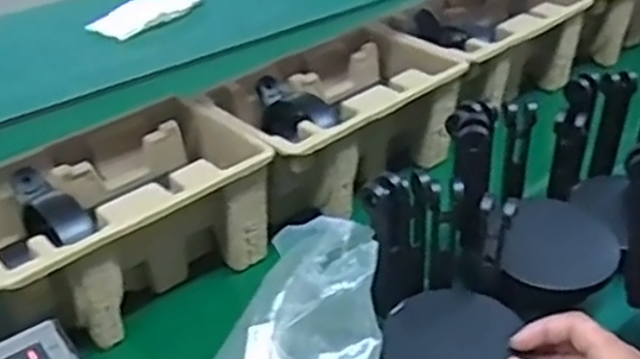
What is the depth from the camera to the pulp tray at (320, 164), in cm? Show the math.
Edge pixels: (201, 99), (468, 65)
Physical span parallel to the image plane ≈ 25.8 cm
Apparent span = √((468 - 201)² + (99 - 65)²) = 269 px
Focal length ≈ 750 px
Depth = focal length · physical span / apparent span = 750 · 25.8 / 269 = 71.9 cm
